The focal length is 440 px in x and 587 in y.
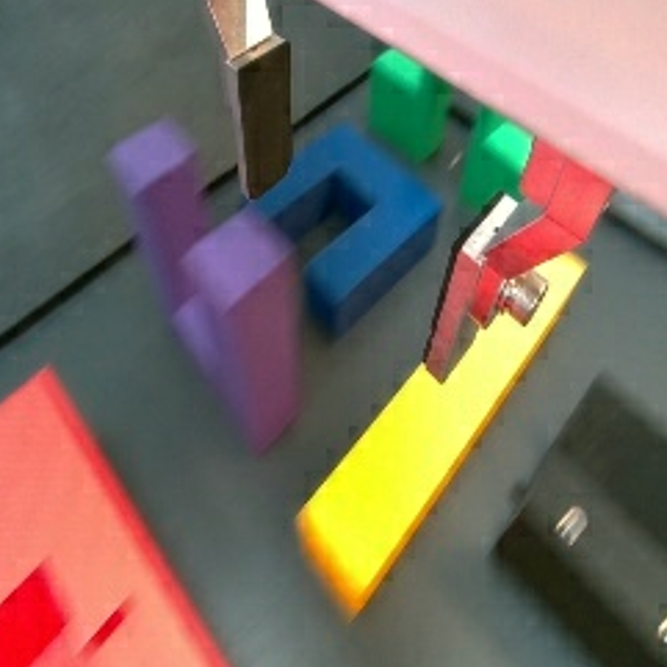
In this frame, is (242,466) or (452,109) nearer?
(242,466)

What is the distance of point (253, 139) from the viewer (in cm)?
16.0

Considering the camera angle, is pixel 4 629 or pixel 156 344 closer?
pixel 4 629

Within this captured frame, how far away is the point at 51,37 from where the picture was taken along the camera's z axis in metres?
0.272

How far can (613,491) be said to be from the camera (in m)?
0.228

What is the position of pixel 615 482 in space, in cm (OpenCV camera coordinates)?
(14.6, 5.8, 22.7)

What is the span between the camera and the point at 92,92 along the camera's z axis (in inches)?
11.32

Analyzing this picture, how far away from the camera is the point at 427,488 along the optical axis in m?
0.197

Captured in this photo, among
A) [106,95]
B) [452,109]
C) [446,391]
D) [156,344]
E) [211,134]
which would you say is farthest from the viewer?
[452,109]

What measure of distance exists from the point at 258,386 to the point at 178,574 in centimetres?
8.2

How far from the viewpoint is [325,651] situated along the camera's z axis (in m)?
0.197

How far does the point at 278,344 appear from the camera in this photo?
0.199 m

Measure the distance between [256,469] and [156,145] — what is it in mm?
135

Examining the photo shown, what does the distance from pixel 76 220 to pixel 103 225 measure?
0.056ft

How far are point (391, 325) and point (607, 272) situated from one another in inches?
6.47

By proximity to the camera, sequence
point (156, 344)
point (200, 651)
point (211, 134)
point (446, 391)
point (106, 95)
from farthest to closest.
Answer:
1. point (211, 134)
2. point (106, 95)
3. point (156, 344)
4. point (446, 391)
5. point (200, 651)

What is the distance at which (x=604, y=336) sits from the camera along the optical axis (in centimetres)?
28.9

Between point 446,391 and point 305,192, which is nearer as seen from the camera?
point 446,391

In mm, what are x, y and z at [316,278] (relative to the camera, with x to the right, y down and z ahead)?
(-10, -25, 263)

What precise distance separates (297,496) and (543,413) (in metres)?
0.150

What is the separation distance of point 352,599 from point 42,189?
26.6 centimetres

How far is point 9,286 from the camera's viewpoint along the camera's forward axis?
264 mm

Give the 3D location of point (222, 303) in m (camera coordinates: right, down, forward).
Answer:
(-0.042, -0.009, 0.163)
